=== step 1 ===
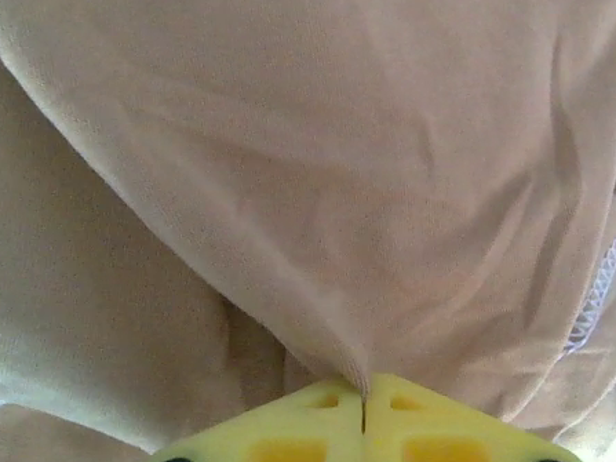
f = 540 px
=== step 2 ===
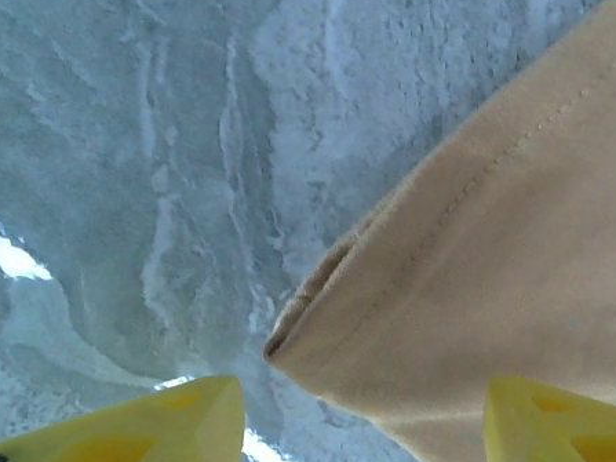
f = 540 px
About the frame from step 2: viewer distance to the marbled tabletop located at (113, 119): 3.5 inches.
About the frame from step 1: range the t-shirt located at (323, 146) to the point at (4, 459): 3.7 inches.
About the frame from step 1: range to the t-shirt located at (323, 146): 4.4 inches.
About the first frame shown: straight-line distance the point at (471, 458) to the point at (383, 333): 1.8 inches.
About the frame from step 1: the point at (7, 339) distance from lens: 4.0 inches.
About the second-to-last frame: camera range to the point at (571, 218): 5.0 inches.
